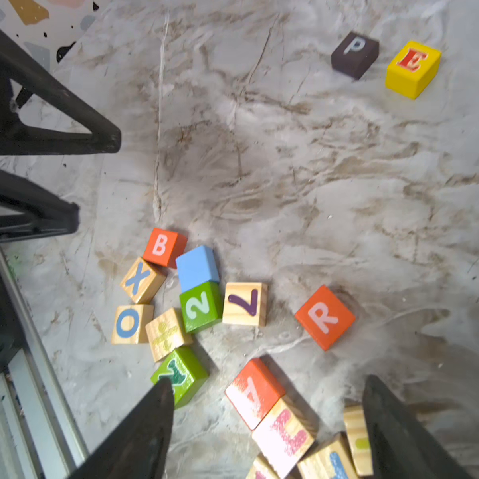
[request] Not the length, the width: how wide is the black block near (355, 54)? Answer in meters.
[reply] 0.034 m
[request] I'd like the distance from the camera to the black block near (355, 54). Answer in meters.
[reply] 0.234 m
[request] Depth estimate for the yellow block near (352, 413), please. Answer in meters.
[reply] 0.160 m
[request] Estimate the glared wood block near (246, 295)'s real width, not how big it looks in the image. Answer in meters.
[reply] 0.032 m
